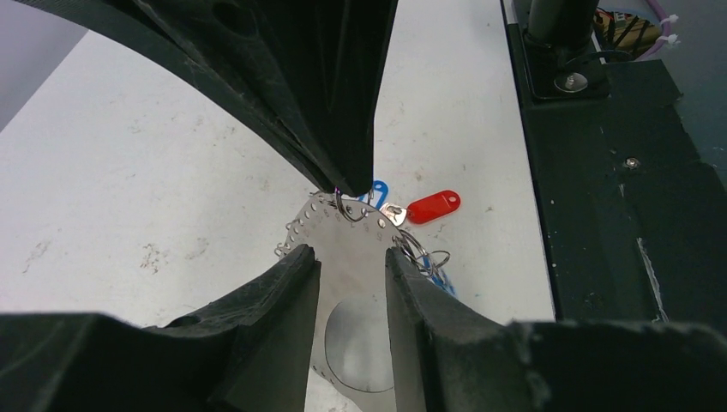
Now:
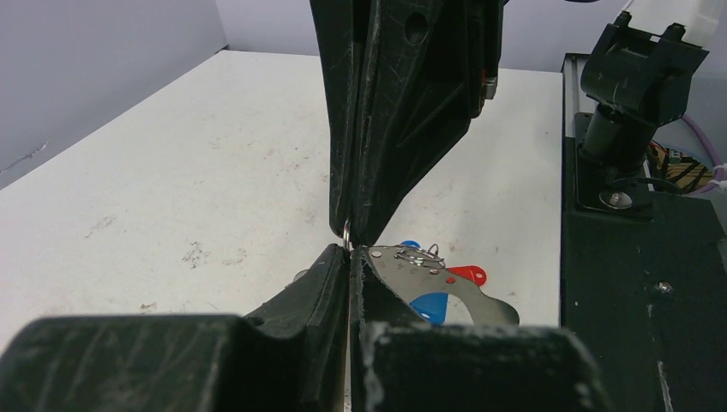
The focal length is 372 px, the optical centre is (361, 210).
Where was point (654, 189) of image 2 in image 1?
[606, 61]
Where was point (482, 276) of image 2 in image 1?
[455, 199]
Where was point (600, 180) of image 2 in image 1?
[552, 65]
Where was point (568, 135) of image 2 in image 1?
[510, 21]
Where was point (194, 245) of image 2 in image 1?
[148, 247]
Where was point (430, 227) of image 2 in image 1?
[392, 161]
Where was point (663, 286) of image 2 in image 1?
[630, 162]
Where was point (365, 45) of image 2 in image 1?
moved
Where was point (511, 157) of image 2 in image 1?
[457, 61]
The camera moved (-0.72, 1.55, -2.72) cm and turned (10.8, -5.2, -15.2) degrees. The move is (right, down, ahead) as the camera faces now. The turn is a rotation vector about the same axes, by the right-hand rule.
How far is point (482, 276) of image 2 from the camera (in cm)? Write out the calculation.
Match in image 1: (455, 199)
Lens distortion: small
Without the rotation = (455, 199) rotated by (-10.8, 5.2, 15.2) degrees = (484, 301)
Parallax in y = 301 − 276 = 25 px
Pixels from centre = 301 − 210 = 91 px
Depth = (focal length × move down − pixels from centre × move ahead) / parallax = (372 × 1.55 − 91 × (-2.72)) / 25 = (576.6 − (-247.52)) / 25 = 824.12 / 25 = 33.0 cm
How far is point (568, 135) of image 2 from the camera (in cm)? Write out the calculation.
Match in image 1: (510, 21)
Lens distortion: small
Without the rotation = (510, 21) rotated by (-10.8, 5.2, 15.2) degrees = (574, 143)
Parallax in y = 143 − 135 = 8 px, too small to triangulate
Depth by eye ≈ 48.4 cm
